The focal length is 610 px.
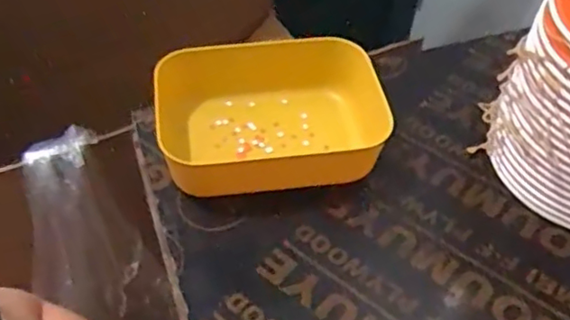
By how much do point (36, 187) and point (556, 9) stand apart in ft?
1.830

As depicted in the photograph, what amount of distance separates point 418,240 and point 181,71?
0.257 m

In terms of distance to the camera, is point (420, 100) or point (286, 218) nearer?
point (286, 218)

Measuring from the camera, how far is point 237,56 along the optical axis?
1.859 feet

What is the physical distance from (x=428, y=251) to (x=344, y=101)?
6.60 inches

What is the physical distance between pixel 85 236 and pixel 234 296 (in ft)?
1.125

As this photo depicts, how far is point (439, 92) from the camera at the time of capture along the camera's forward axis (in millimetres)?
601

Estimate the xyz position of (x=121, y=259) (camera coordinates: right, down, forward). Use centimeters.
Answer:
(-20.5, 12.4, 74.9)

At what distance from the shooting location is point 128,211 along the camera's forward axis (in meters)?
0.727

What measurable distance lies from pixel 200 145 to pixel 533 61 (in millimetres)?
281

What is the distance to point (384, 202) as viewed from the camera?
20.27 inches

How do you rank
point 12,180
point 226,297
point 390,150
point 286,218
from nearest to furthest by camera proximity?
point 226,297, point 286,218, point 390,150, point 12,180

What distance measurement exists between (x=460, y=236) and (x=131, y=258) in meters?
0.425

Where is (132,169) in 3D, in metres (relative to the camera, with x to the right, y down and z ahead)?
(-0.180, 0.011, 0.705)

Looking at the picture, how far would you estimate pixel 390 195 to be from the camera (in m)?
0.520

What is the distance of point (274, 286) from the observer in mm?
461

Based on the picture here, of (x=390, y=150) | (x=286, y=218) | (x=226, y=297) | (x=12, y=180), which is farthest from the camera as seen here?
(x=12, y=180)

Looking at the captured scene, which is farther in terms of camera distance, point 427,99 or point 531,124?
point 427,99

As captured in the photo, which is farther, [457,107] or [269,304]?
[457,107]

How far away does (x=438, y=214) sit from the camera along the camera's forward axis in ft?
1.681

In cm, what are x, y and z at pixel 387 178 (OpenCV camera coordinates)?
(8.8, 1.6, 53.1)

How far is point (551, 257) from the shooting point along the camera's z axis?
48.9 centimetres

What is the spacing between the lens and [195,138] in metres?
0.548
